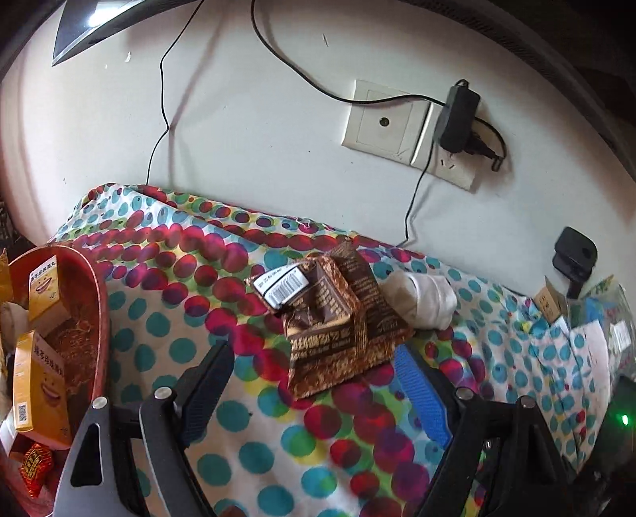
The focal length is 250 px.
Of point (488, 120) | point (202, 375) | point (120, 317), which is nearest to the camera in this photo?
point (202, 375)

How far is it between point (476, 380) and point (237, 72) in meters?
0.445

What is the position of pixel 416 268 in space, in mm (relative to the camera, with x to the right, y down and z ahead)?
(132, 12, 308)

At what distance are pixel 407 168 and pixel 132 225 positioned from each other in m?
0.378

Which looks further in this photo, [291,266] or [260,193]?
[260,193]

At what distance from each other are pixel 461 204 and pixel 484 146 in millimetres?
91

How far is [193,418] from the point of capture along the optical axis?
0.200 ft

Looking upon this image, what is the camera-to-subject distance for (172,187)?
353 millimetres

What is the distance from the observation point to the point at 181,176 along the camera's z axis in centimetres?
33.7

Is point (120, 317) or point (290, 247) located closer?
point (120, 317)

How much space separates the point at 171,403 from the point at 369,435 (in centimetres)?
15.1

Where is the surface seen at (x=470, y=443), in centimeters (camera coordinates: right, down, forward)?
(4.3, 5.0, 4.3)

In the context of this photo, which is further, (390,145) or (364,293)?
(390,145)

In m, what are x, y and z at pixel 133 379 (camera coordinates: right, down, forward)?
(-0.149, 0.095, 0.137)

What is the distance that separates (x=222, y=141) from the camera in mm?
294

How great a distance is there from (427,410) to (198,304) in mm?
207

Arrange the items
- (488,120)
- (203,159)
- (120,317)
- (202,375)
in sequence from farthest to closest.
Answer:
(203,159)
(488,120)
(120,317)
(202,375)

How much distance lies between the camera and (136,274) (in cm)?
21.5

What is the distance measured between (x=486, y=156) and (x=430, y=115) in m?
0.087

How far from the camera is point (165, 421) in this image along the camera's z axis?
5.0cm

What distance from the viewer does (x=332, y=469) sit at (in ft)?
0.404

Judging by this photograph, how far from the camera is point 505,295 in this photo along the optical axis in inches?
12.26

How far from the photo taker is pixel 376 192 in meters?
0.303
